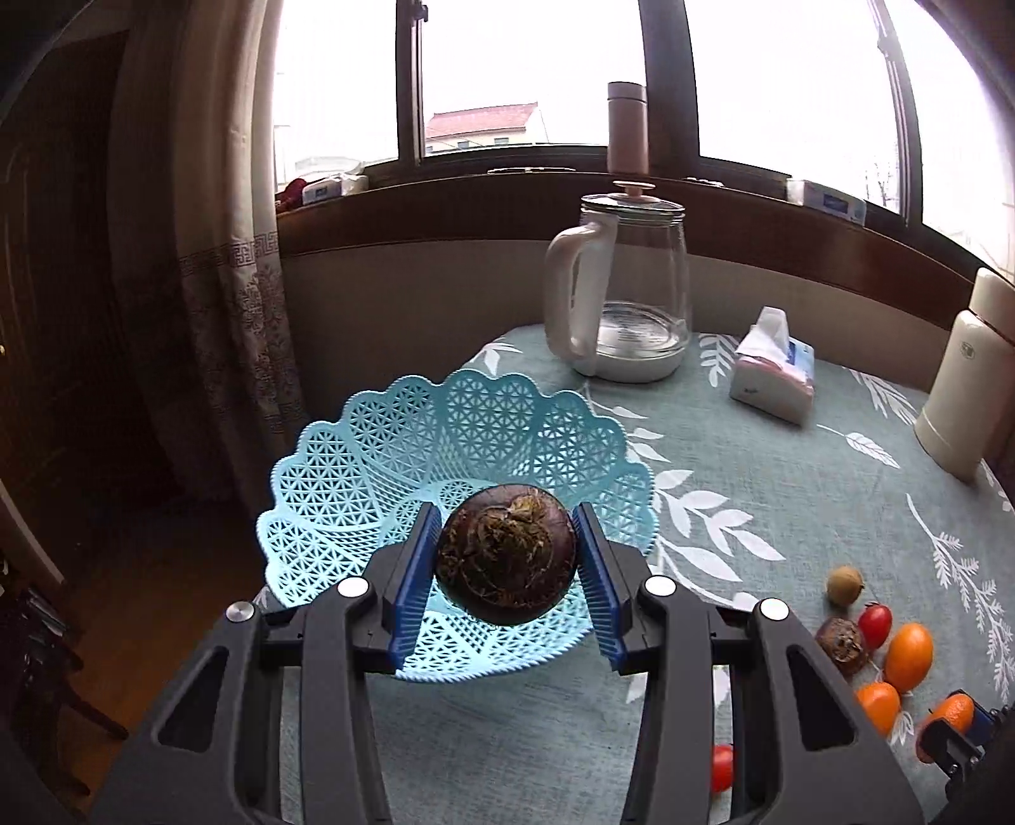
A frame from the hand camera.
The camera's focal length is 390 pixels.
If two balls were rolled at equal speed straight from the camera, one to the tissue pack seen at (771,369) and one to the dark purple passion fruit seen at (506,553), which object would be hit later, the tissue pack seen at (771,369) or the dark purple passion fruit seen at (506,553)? The tissue pack.
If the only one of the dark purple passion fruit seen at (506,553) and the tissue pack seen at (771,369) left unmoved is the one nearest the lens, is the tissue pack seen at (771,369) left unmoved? No.
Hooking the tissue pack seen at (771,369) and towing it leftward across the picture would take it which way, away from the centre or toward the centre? Toward the centre.
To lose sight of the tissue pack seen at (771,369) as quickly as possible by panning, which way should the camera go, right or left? Left.
